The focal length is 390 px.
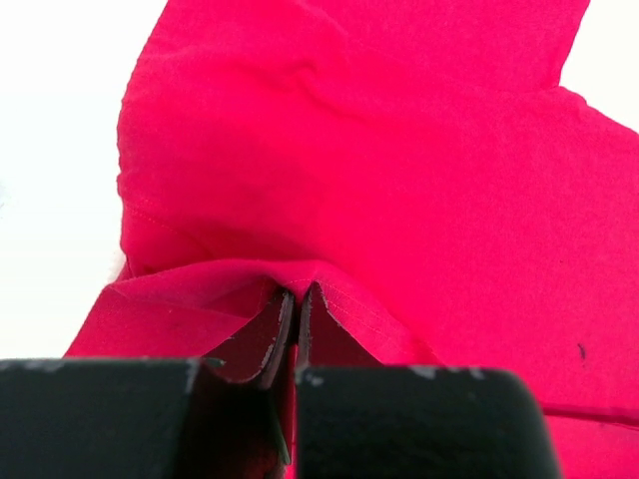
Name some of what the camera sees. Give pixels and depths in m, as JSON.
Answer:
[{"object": "cloth", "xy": [379, 190], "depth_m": 0.220}]

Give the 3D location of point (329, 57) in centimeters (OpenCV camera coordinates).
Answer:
(0.6, -9.1, 19.1)

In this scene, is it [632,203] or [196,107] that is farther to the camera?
[632,203]

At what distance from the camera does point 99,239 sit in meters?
0.175

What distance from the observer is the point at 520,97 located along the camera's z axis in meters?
0.240

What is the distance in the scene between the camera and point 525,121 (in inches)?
9.64

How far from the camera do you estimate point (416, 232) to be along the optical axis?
0.768 feet

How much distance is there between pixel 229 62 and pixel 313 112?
0.047m

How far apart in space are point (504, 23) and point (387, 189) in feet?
0.390

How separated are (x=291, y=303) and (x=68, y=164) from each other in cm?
12.2

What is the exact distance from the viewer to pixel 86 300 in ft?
0.585

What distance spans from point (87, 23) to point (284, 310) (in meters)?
0.147

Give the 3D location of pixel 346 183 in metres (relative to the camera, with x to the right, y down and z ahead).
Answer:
(0.016, -0.033, 0.212)

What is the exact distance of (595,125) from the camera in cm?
26.6

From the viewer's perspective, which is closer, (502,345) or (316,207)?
(316,207)

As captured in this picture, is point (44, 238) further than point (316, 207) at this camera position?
No

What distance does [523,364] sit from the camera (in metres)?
0.285

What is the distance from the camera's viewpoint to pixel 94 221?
0.569 feet
